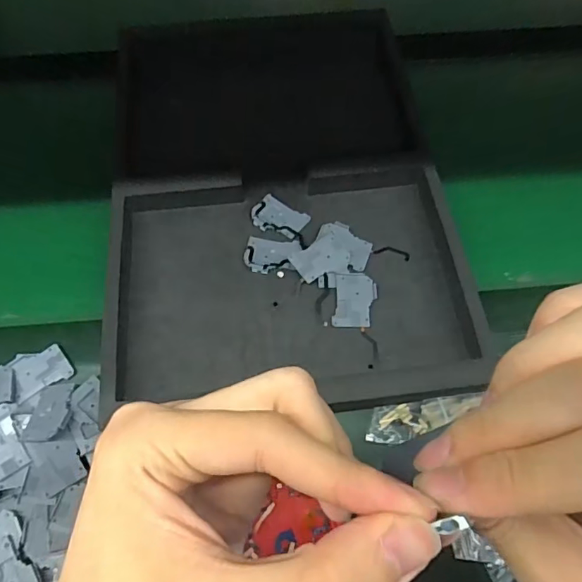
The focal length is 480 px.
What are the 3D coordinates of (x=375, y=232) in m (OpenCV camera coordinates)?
(0.079, -0.054, 0.452)

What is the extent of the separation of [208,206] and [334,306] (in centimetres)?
15.6

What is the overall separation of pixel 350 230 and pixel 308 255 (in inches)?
2.07

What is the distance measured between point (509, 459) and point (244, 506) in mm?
98

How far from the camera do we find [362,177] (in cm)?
47.3

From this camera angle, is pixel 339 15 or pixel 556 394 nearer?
pixel 556 394

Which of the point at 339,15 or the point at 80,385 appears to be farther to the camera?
the point at 339,15

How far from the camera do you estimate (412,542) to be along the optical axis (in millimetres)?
112

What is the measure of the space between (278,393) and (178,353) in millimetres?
253

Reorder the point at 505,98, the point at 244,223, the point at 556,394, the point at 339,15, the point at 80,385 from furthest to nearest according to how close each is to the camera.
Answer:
1. the point at 505,98
2. the point at 339,15
3. the point at 244,223
4. the point at 80,385
5. the point at 556,394

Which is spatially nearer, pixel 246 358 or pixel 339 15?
pixel 246 358

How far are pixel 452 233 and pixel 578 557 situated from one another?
0.318 metres

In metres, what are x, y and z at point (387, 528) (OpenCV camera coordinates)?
(0.022, 0.055, 0.113)

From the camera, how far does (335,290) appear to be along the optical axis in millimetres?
416

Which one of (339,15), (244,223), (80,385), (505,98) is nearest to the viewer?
(80,385)

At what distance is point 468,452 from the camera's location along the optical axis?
12.5 centimetres

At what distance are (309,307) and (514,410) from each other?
11.46 inches

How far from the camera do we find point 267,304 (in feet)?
1.355

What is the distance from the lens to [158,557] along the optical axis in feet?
0.413

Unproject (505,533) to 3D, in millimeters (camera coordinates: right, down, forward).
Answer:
(59, 67, 133)

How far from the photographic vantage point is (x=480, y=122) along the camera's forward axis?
0.749 metres

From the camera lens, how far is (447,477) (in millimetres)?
122

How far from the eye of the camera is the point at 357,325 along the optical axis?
0.402 metres
